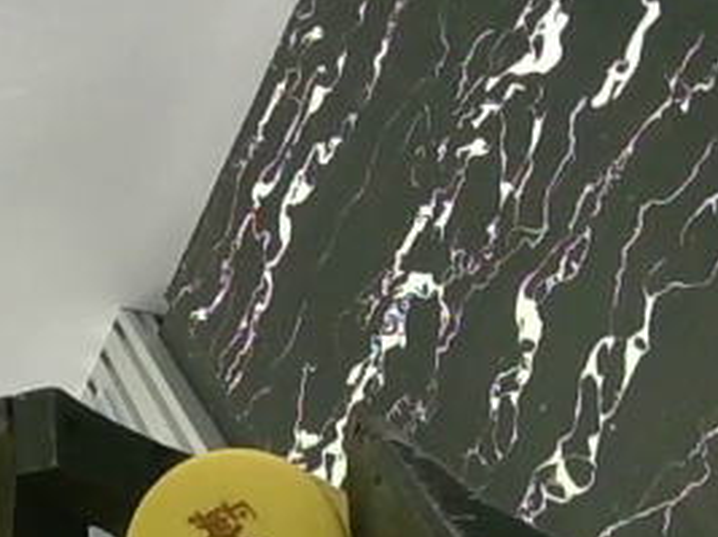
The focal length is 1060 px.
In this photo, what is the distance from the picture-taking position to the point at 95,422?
25.4cm

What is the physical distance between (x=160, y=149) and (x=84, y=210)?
0.245ft

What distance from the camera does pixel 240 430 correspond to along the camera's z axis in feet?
2.257

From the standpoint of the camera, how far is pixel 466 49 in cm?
59.4

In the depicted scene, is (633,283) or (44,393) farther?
(633,283)

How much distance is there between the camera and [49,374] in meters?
0.850

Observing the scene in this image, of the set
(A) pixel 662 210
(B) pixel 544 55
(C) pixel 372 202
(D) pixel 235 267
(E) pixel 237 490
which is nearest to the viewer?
(E) pixel 237 490

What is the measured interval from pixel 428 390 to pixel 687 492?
0.157 metres

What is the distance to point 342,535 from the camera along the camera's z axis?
14.3 cm

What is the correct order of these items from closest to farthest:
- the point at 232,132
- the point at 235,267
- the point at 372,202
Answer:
the point at 372,202 → the point at 235,267 → the point at 232,132

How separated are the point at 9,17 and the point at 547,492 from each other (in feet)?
1.524

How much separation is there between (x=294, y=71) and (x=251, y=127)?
0.056 m

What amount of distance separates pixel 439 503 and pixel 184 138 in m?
0.717

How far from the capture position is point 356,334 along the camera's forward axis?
619mm

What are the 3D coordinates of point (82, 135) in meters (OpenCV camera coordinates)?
(-0.203, -0.098, 0.758)

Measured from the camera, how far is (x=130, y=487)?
0.842 ft

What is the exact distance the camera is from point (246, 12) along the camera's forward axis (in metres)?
0.760

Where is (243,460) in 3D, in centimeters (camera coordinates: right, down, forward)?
(-1.6, 2.7, 14.6)

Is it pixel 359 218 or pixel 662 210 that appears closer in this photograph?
pixel 662 210

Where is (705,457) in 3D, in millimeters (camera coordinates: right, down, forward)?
(135, 75, 436)

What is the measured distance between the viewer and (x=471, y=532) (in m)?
0.099

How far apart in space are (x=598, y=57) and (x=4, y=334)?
511 mm

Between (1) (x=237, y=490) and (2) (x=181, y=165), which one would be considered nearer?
(1) (x=237, y=490)
